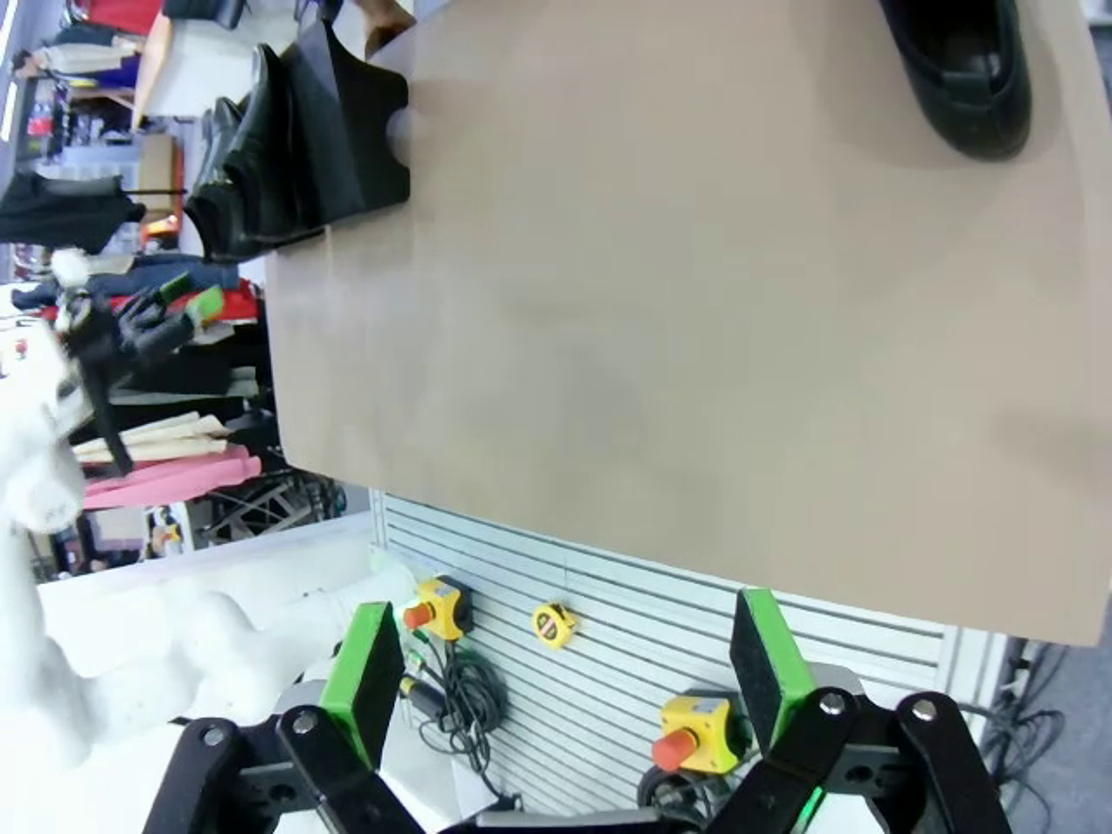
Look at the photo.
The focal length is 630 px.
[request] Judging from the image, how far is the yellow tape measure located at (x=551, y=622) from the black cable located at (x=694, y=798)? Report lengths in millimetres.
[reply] Roughly 301mm.
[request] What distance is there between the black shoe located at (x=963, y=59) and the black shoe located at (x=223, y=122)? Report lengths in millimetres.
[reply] Straight line: 919mm.
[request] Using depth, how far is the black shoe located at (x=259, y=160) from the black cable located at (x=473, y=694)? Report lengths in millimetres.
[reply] I get 862mm.
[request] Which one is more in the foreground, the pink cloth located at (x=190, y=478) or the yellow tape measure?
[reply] Pretty sure it's the yellow tape measure.
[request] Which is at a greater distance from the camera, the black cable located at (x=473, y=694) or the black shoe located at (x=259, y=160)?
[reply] It's the black cable.
